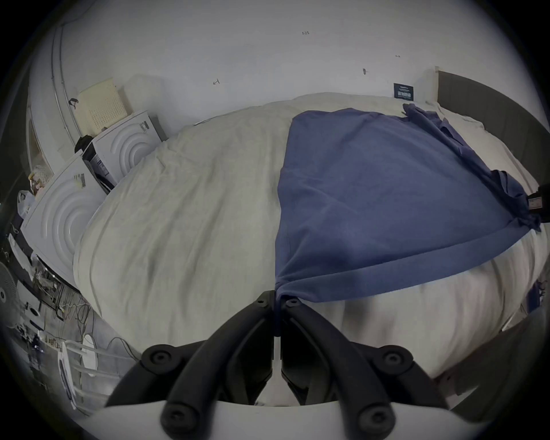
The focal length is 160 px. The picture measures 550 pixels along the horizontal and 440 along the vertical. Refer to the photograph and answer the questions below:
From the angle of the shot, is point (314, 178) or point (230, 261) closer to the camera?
point (230, 261)

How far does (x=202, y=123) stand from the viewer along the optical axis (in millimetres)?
889

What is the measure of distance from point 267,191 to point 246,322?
174 millimetres

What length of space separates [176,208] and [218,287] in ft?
0.579

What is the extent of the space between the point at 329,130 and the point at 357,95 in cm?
76.8

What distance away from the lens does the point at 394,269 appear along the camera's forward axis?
112 mm

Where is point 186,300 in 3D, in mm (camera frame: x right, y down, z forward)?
(-94, 84, 142)

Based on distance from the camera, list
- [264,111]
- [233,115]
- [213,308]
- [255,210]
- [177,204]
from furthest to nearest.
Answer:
1. [233,115]
2. [264,111]
3. [177,204]
4. [255,210]
5. [213,308]

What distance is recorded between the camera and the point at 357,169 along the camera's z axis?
20.4 cm

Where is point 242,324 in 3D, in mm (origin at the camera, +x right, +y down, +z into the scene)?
(-16, 50, 67)

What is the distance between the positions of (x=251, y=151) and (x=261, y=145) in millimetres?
27

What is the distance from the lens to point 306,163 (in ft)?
0.769

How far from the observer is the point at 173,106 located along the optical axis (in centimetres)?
92.0

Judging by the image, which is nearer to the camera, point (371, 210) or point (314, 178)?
point (371, 210)

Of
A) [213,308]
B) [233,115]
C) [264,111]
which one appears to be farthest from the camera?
[233,115]

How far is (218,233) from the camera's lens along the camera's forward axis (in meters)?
0.190

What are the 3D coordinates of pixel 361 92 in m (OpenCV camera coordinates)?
(0.560, -0.838, 0.753)

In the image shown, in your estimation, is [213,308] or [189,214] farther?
[189,214]

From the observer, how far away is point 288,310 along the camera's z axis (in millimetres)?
79

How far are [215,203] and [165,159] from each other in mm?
452

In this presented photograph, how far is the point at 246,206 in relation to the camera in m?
0.209

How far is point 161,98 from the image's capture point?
85.2cm

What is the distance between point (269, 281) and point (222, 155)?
30.9cm
